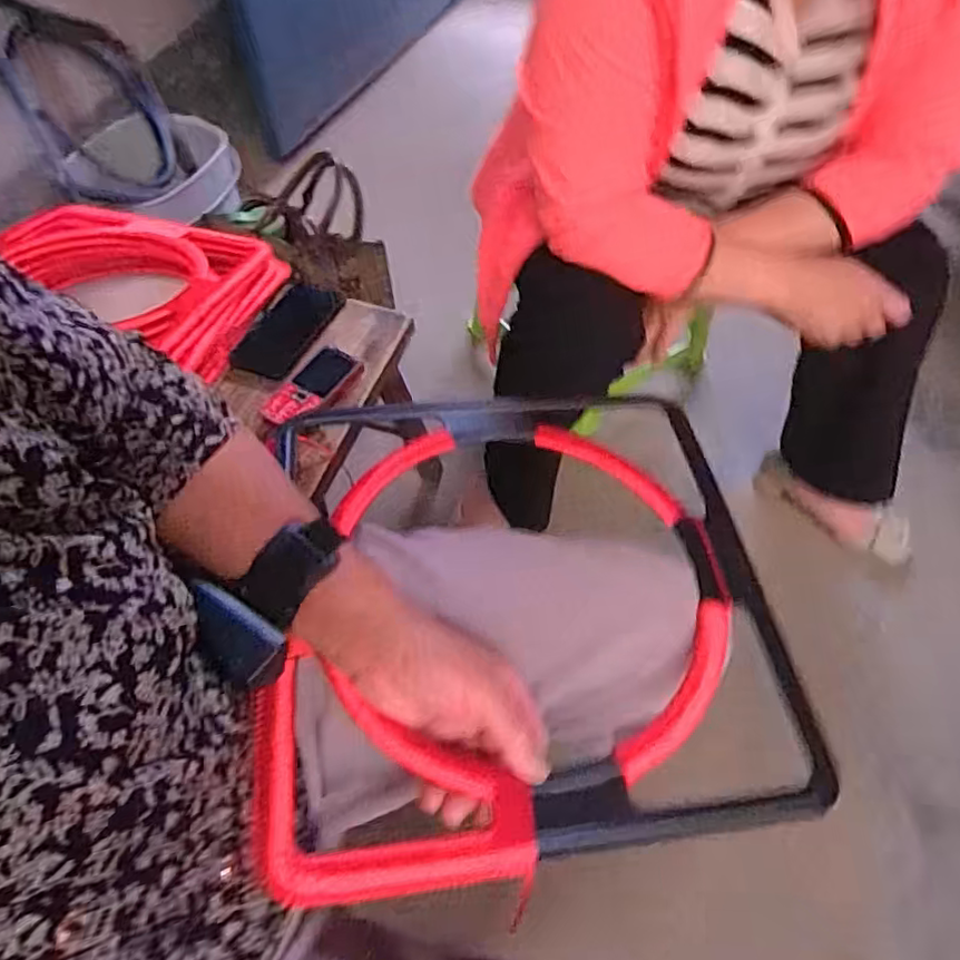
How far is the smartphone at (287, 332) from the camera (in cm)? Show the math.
Edge pixels: (320, 288), (251, 374)
Physical size across the line of sight: about 13.8 cm
Size in the image = sqrt((320 - 251)^2 + (374 - 288)^2) = 110 px
Focal length: about 680 px
Distance = focal length * physical size / size in the image = 680 * 13.8 / 110 = 85.3 cm
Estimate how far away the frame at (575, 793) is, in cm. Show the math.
Edge pixels: (256, 764), (837, 764)
Physical size across the line of sight: about 39.1 cm
Size in the image = 837 - 256 = 581 px
Distance = focal length * physical size / size in the image = 680 * 39.1 / 581 = 45.8 cm
